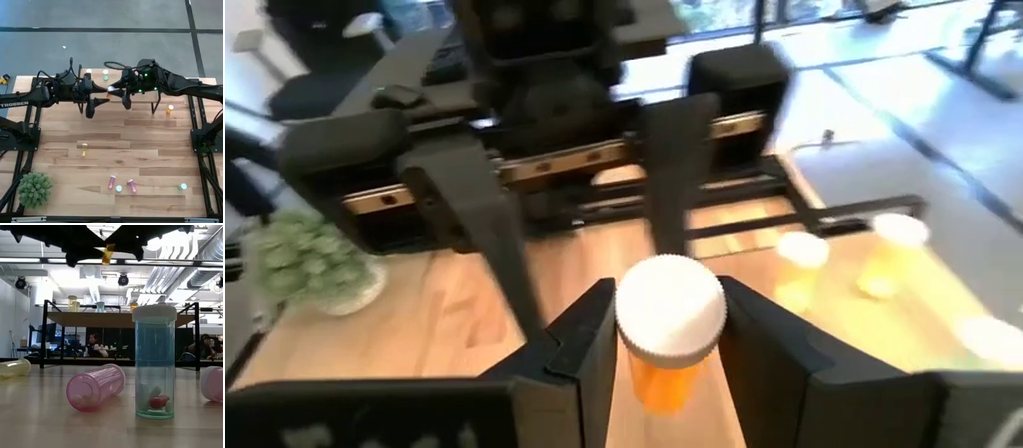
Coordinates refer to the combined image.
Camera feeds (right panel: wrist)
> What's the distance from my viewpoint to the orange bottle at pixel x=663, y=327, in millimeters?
91 millimeters
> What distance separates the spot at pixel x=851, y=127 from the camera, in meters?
2.264 meters
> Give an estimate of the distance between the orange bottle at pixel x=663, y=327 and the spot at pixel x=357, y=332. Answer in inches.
21.8 inches
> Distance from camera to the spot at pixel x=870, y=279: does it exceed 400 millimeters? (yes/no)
No
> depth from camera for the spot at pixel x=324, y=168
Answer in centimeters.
14.3 centimeters
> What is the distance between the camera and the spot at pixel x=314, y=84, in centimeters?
210.7 centimeters
